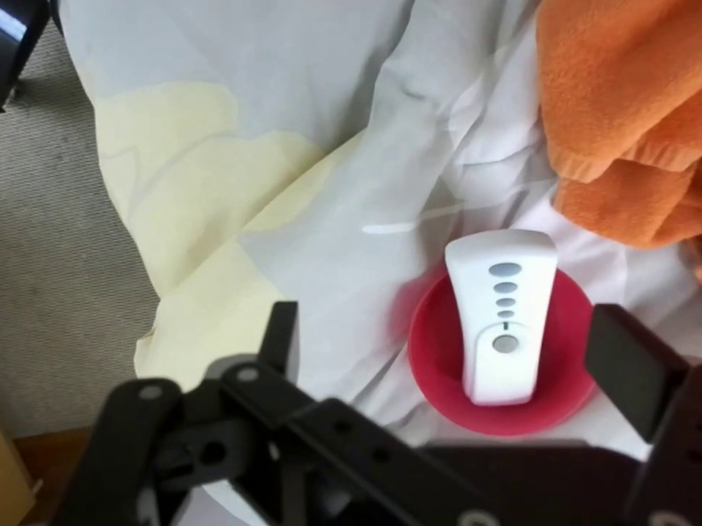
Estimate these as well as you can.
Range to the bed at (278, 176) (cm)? Estimated at 33.4 cm.
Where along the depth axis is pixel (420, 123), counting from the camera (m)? Looks like 0.311 m.
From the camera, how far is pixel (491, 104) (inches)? It's roughly 12.8 in from the lens.
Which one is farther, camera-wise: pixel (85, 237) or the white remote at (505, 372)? Pixel (85, 237), it's more distant.
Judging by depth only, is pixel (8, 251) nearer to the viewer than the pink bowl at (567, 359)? no
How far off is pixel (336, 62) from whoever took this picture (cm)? The depth is 31.8 cm.
